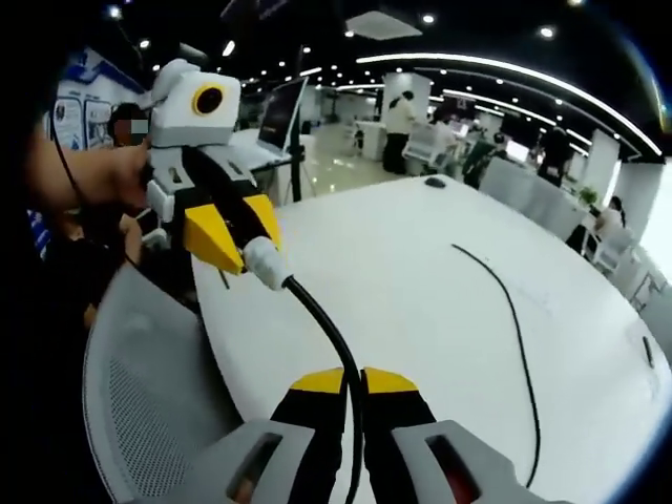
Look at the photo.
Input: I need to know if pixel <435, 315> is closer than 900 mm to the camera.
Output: yes
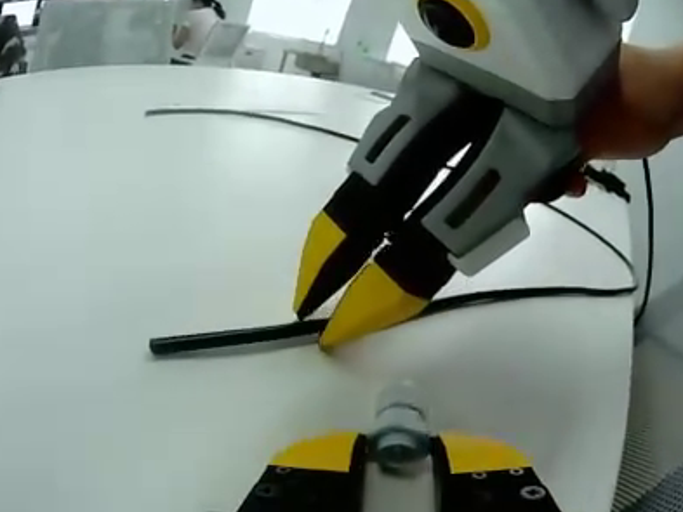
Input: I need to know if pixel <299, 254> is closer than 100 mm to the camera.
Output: no
